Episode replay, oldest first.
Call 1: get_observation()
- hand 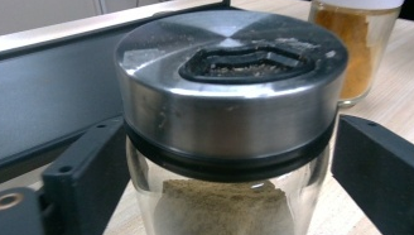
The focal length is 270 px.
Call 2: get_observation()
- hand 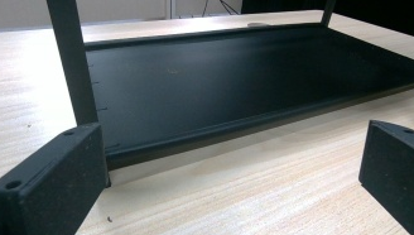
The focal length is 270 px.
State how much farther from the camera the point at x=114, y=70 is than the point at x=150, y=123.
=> 0.09 metres.
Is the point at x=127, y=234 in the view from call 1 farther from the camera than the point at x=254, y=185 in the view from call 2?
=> No.
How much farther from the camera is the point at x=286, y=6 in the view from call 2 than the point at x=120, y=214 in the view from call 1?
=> 1.16 metres.
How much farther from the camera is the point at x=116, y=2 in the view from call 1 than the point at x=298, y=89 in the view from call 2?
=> 1.11 metres.
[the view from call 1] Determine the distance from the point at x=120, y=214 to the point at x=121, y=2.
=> 1.48 metres.
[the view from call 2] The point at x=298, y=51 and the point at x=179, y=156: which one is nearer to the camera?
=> The point at x=179, y=156.
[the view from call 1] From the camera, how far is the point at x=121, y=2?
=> 1.44 metres.
